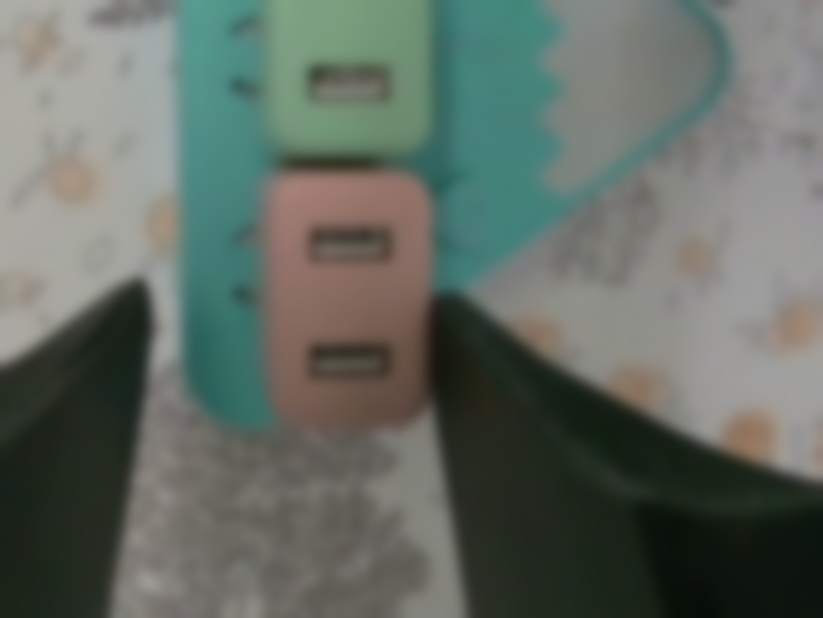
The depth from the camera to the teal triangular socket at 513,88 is 0.181 m.
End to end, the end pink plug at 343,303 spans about 0.040 m.
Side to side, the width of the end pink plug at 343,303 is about 0.026 m.
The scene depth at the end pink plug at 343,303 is 0.133 m.
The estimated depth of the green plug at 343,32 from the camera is 0.132 m.
